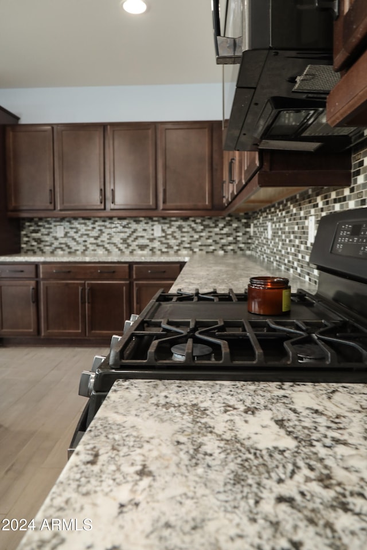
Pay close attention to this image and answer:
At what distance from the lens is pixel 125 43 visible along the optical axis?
313 centimetres

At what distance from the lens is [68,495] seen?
1.12ft

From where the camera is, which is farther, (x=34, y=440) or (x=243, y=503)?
(x=34, y=440)

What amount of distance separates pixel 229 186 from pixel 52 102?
225 centimetres

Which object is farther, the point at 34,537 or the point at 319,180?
the point at 319,180

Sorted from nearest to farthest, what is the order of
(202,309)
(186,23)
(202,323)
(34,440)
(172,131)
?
(202,323)
(202,309)
(34,440)
(186,23)
(172,131)

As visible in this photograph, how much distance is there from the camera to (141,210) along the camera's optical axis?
3.91 meters

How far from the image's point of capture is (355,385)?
1.95ft

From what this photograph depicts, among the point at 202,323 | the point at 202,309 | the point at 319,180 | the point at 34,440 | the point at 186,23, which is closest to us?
the point at 202,323

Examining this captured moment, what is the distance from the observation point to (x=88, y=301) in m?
3.66

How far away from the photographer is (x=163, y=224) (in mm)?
4172

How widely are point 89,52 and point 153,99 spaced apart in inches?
35.9

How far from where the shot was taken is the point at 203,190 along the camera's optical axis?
388 cm

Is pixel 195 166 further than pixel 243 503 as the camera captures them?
Yes

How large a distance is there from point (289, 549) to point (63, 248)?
4.24m

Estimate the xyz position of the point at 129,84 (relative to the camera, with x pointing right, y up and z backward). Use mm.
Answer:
(-540, 1922, -3996)

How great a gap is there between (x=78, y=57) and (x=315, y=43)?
320 cm

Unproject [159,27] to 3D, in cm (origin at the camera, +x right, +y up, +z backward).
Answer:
(-17, 182, -291)

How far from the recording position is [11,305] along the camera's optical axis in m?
3.71

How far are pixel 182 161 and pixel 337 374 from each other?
11.5 ft

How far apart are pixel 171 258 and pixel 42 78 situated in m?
2.15

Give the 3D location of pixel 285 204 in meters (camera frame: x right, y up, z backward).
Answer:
(0.62, 0.43, -2.40)

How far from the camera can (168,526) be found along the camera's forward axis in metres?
0.30
